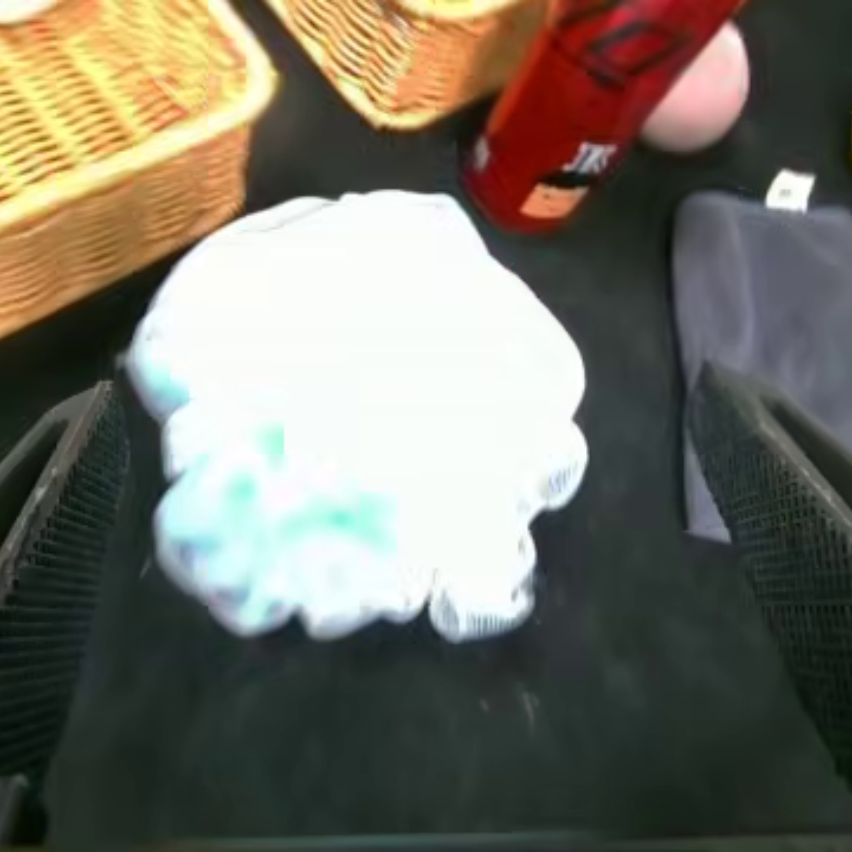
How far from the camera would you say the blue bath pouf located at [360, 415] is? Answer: 0.199 m
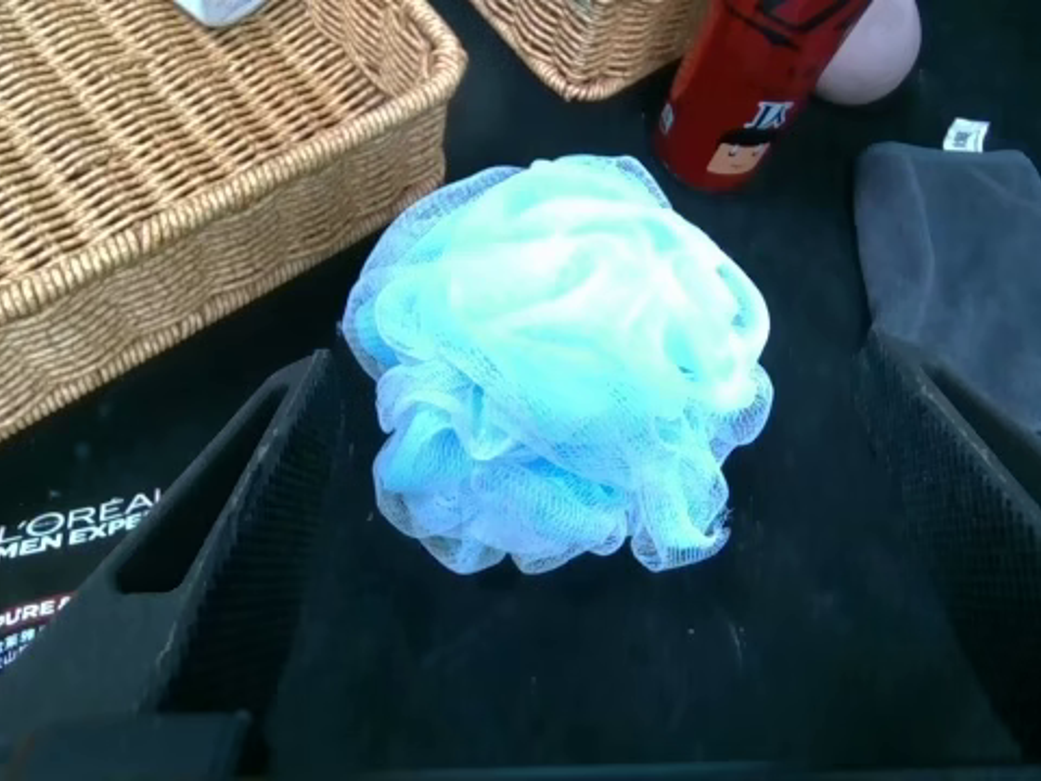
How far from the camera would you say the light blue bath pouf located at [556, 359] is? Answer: 0.192 m
